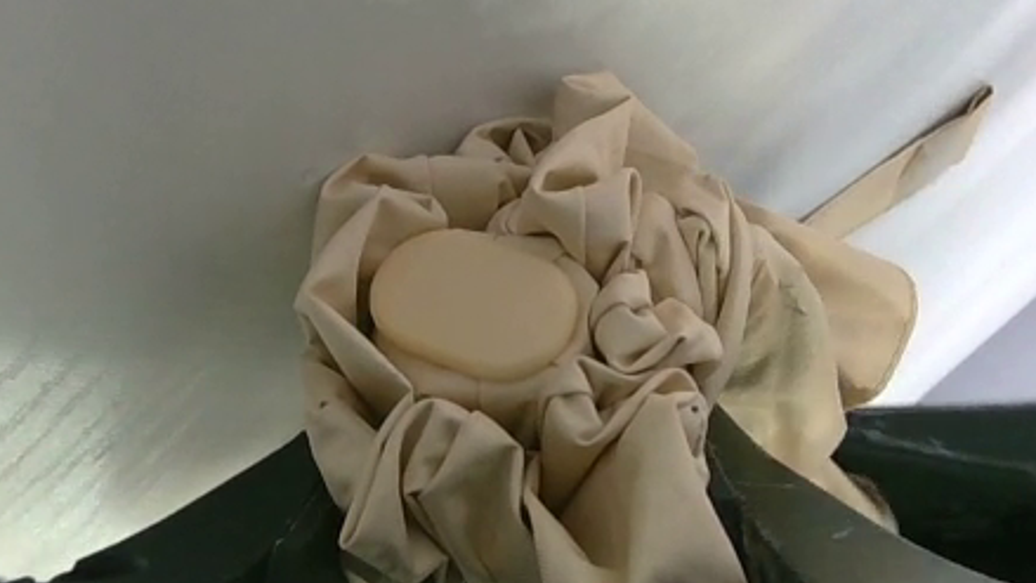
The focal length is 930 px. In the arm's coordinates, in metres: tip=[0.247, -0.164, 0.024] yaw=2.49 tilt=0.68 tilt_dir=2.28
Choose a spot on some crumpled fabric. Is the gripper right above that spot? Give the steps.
Crumpled fabric: at (555, 421)
Going straight down, the gripper lands at: (449, 318)
Offset right in the image ≈ -0.012 m (measured parallel to the ground, though from here the point appears right of the landing spot)
Offset up in the image ≈ 0.049 m (measured parallel to the ground, though from here the point appears below the landing spot)
Image right, in the arm's axes = (cos(yaw), sin(yaw)) = (cos(2.49), sin(2.49)) = (-0.795, 0.606)
Image up, in the arm's axes = (-sin(yaw), cos(yaw)) = (-0.606, -0.795)
Move = offset right × image right + offset up × image up = -0.012 × (-0.795, 0.606) + 0.049 × (-0.606, -0.795) = (-0.020, -0.046) m
New position = tip + move = (0.247, -0.164) + (-0.020, -0.046) = (0.227, -0.210) m
Length of the move = √((-0.020)² + (-0.046)²) = 0.050 m
Lined up (within 0.02 m)? 0.050 ≥ 0.02, so no
